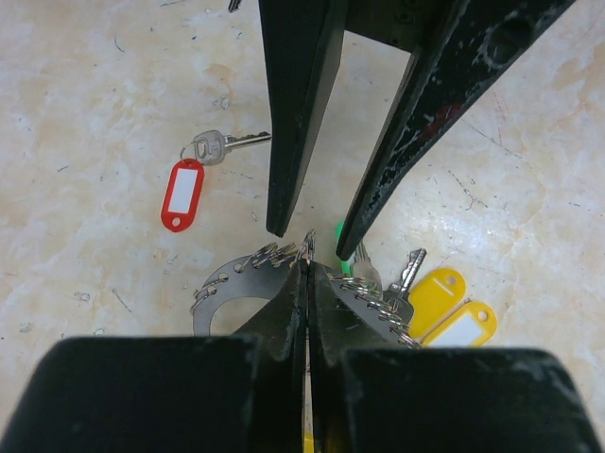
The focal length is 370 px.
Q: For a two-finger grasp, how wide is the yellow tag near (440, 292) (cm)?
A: About 2.2 centimetres
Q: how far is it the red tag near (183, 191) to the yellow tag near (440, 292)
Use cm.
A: About 16.9 centimetres
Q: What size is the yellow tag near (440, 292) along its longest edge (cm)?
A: About 3.8 centimetres
